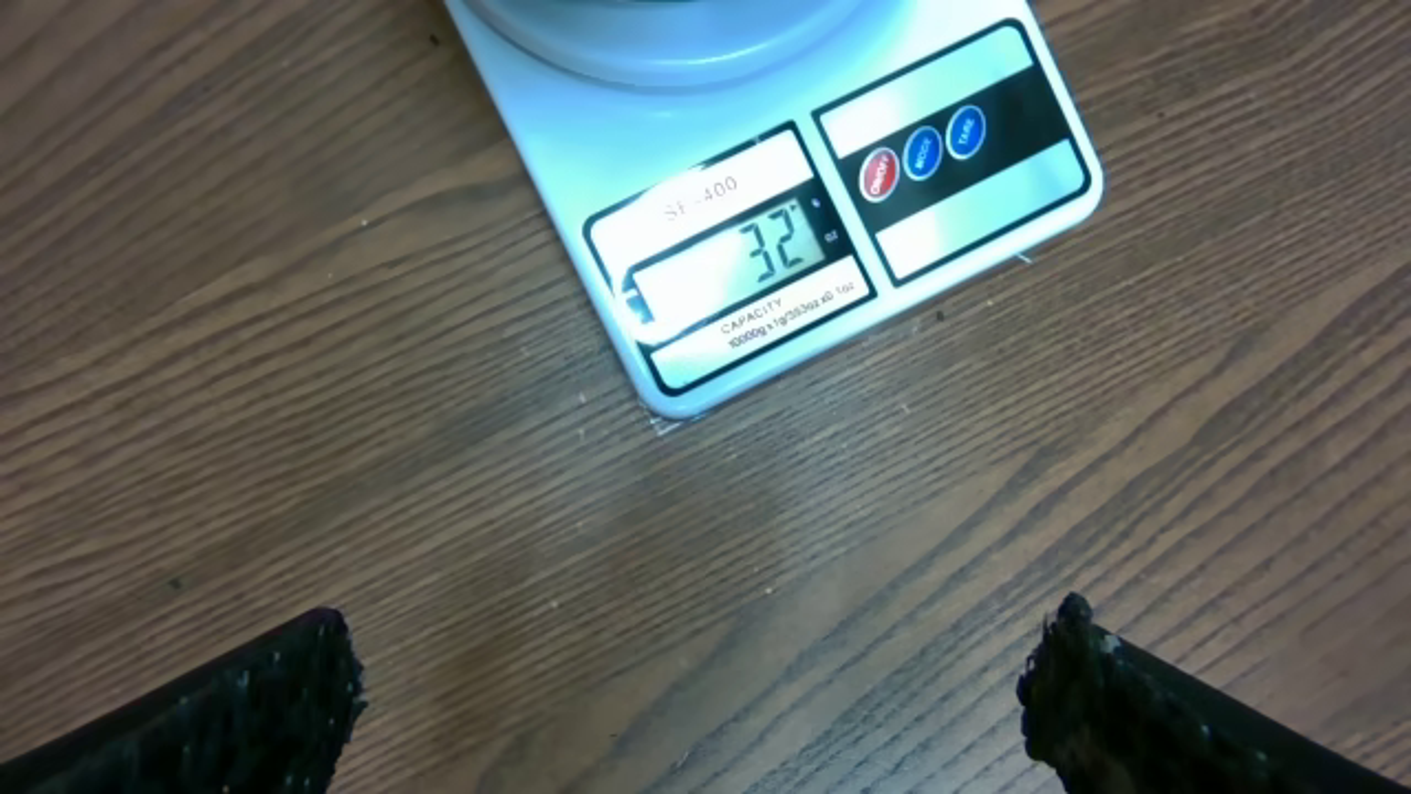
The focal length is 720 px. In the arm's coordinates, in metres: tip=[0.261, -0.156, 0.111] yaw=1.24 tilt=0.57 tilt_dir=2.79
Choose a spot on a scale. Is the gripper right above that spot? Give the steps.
Scale: pixel (801, 155)
Spot straight below the gripper: (698, 557)
Offset right in the image ≈ 0.028 m
Offset up in the image ≈ 0.115 m
Image right, in the arm's axes = (cos(yaw), sin(yaw)) = (cos(1.24), sin(1.24)) = (0.325, 0.946)
Image up, in the arm's axes = (-sin(yaw), cos(yaw)) = (-0.946, 0.325)
Move = offset right × image right + offset up × image up = 0.028 × (0.325, 0.946) + 0.115 × (-0.946, 0.325) = (-0.100, 0.064) m
Target = tip + move = (0.261, -0.156) + (-0.100, 0.064) = (0.161, -0.092) m
Length of the move = √((-0.100)² + 0.064²) = 0.119 m
Lined up (within 0.02 m)? 0.119 ≥ 0.02, so no
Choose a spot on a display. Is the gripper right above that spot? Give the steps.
Display: pixel (684, 287)
Spot straight below the gripper: (698, 557)
Offset right in the image ≈ -0.005 m
Offset up in the image ≈ 0.076 m
Image right, in the arm's axes = (cos(yaw), sin(yaw)) = (cos(1.24), sin(1.24)) = (0.325, 0.946)
Image up, in the arm's axes = (-sin(yaw), cos(yaw)) = (-0.946, 0.325)
Move = offset right × image right + offset up × image up = -0.005 × (0.325, 0.946) + 0.076 × (-0.946, 0.325) = (-0.074, 0.020) m
Target = tip + move = (0.261, -0.156) + (-0.074, 0.020) = (0.187, -0.136) m
Length of the move = √((-0.074)² + 0.020²) = 0.077 m
Lined up (within 0.02 m)? 0.077 ≥ 0.02, so no
